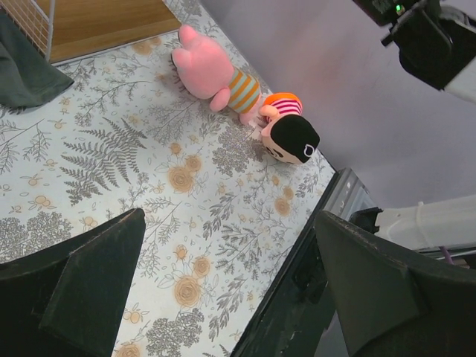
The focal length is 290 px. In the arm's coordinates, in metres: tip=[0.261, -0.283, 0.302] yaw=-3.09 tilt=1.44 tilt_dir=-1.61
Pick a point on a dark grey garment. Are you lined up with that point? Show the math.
Dark grey garment: at (30, 82)
Going straight down, the gripper lands at: (100, 292)
Offset right in the picture ≈ -0.151 m
Offset up in the picture ≈ 0.248 m
Picture right, in the arm's axes = (cos(yaw), sin(yaw)) = (cos(-3.09), sin(-3.09)) = (-0.999, -0.052)
Picture up, in the arm's axes = (-sin(yaw), cos(yaw)) = (0.052, -0.999)
Move = offset right × picture right + offset up × picture up = -0.151 × (-0.999, -0.052) + 0.248 × (0.052, -0.999) = (0.164, -0.240) m
New position = tip + move = (0.261, -0.283) + (0.164, -0.240) = (0.425, -0.523) m
Distance to move = √(0.164² + (-0.240)²) = 0.291 m
Lined up (within 0.02 m)? 0.291 ≥ 0.02, so no
